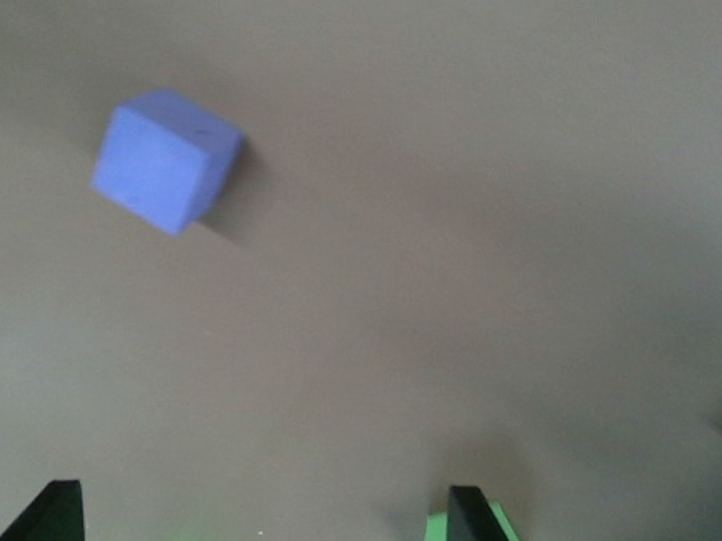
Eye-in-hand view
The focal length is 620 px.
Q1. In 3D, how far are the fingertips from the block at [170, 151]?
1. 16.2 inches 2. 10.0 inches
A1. 2. 10.0 inches

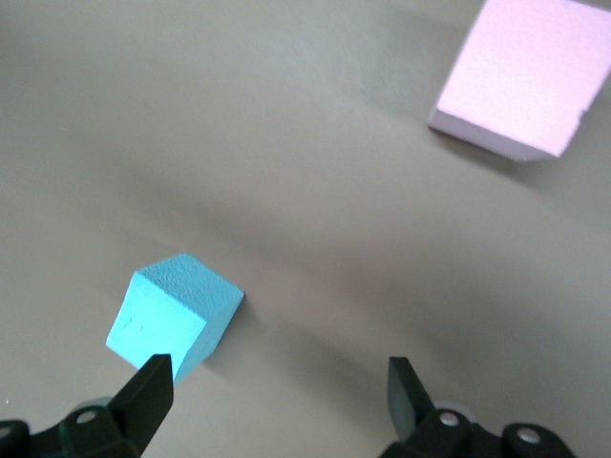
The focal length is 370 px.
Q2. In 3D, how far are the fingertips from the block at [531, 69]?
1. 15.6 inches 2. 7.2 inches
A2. 2. 7.2 inches

